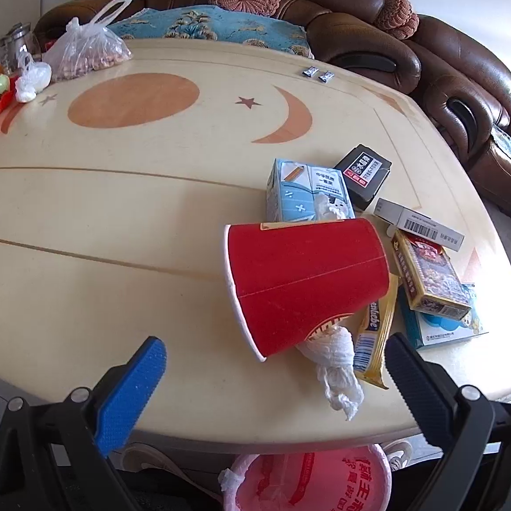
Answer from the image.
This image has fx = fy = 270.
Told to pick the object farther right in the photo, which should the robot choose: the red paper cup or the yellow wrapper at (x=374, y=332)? the yellow wrapper
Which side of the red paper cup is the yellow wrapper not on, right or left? left
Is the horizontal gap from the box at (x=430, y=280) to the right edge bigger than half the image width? no
